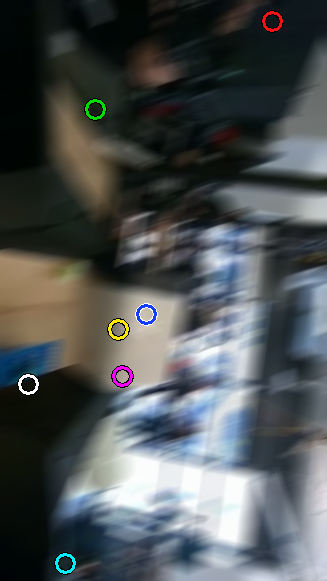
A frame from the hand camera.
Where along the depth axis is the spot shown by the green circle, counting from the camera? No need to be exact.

0.65 m

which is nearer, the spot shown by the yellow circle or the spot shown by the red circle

The spot shown by the yellow circle

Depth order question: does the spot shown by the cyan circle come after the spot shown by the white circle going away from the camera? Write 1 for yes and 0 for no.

1

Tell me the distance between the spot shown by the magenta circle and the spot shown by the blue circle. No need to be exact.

0.02 m

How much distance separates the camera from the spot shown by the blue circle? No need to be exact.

0.09 m

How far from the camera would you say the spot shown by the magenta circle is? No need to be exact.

0.09 m

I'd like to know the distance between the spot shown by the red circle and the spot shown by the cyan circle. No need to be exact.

4.87 m

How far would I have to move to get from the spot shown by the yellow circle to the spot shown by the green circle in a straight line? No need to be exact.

0.72 m

